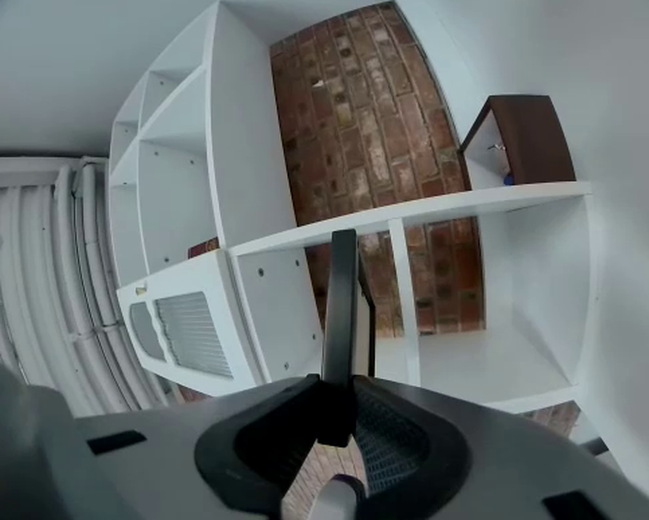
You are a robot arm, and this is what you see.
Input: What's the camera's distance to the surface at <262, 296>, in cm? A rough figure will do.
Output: Approximately 34 cm
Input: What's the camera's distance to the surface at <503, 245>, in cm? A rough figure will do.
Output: Approximately 34 cm
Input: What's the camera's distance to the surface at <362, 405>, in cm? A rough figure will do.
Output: Approximately 9 cm
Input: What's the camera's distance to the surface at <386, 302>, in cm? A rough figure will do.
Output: Approximately 53 cm
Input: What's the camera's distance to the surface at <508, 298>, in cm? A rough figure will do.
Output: Approximately 34 cm
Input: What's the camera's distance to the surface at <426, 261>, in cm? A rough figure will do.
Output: Approximately 48 cm
